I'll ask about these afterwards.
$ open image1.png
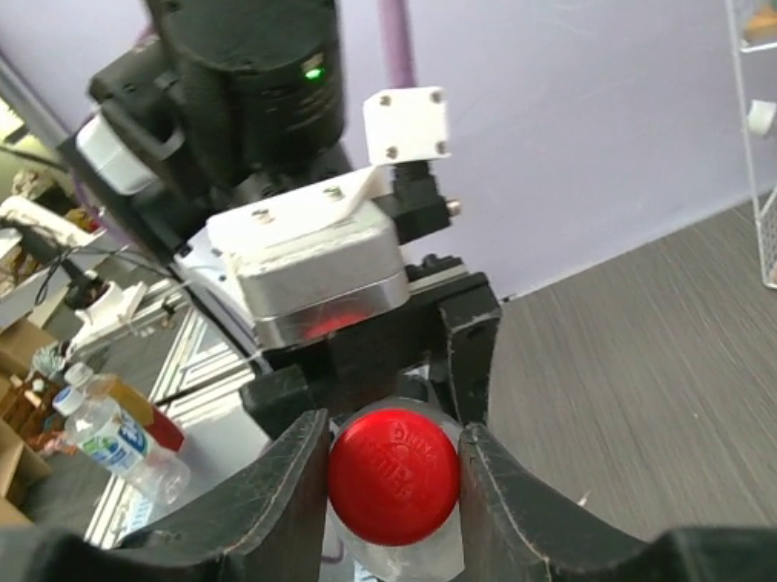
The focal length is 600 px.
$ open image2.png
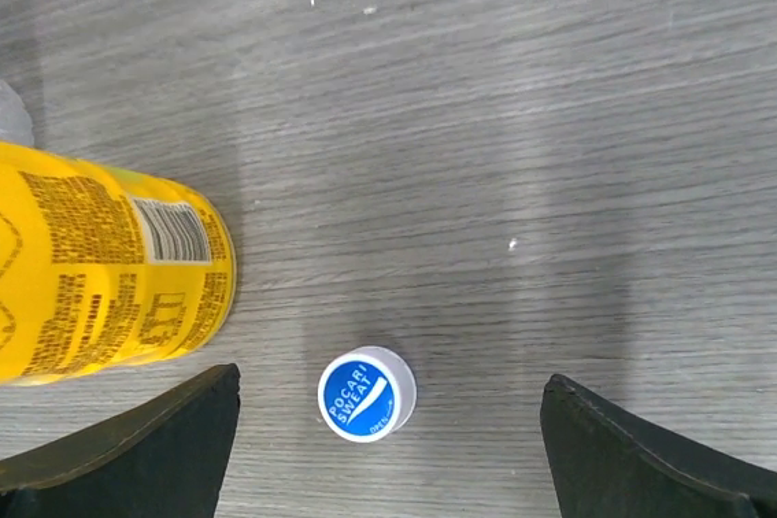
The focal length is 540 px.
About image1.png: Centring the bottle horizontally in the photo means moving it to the right.
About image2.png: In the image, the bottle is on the left.
